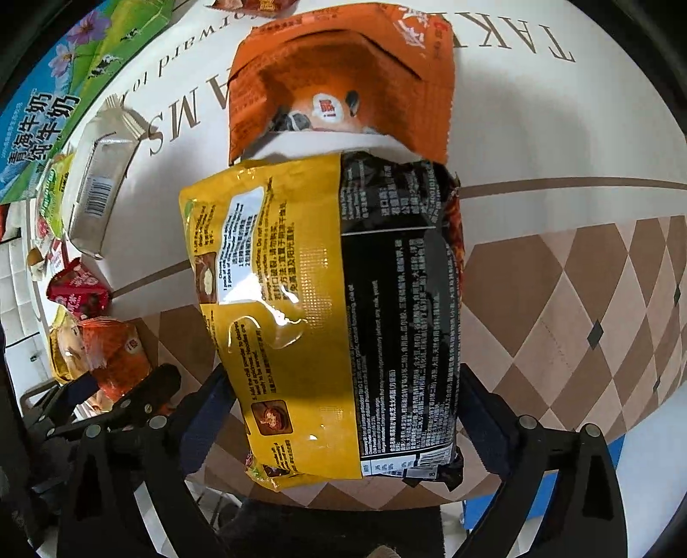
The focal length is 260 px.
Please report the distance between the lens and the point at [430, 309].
About 8.3cm

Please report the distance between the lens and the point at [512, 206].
About 11.9cm

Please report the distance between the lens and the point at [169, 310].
About 17.2cm

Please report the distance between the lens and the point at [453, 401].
About 8.8cm

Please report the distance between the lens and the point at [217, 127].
About 12.5cm

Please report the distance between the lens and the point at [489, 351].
About 14.2cm

